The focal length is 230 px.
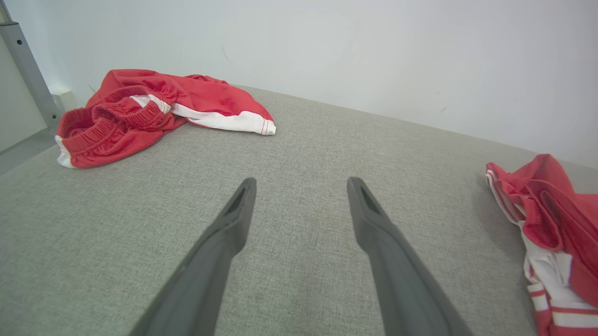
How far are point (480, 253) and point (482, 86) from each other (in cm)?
51.5

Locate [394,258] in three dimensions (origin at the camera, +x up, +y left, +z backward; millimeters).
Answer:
(-25, -29, -68)

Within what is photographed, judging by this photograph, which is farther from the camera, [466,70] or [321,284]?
[466,70]

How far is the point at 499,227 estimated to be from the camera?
22.1 centimetres

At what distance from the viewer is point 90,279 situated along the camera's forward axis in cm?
14.6

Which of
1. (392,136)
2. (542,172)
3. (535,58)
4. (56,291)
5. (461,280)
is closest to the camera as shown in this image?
(56,291)

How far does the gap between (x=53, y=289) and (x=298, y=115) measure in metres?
0.322

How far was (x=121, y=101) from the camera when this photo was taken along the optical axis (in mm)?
261

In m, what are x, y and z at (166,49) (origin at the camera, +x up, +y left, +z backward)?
(0.344, 0.353, -0.585)

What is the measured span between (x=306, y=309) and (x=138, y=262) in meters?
0.124

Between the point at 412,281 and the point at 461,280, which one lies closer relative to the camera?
the point at 412,281

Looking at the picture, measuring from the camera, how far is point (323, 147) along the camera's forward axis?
0.285 m

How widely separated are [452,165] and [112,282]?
37.7 centimetres

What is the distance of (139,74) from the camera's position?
0.313 metres

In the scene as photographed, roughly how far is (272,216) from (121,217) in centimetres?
12.4

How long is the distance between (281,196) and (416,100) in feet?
1.696

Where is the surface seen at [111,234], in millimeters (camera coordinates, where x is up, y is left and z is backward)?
(-44, 145, -170)

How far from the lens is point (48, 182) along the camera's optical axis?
199 mm

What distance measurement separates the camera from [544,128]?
1.788ft

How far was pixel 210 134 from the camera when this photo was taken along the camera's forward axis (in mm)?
278

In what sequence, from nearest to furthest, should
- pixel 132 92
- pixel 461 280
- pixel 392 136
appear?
pixel 461 280, pixel 132 92, pixel 392 136

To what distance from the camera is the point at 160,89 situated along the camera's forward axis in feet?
0.938

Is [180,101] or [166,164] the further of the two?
[180,101]
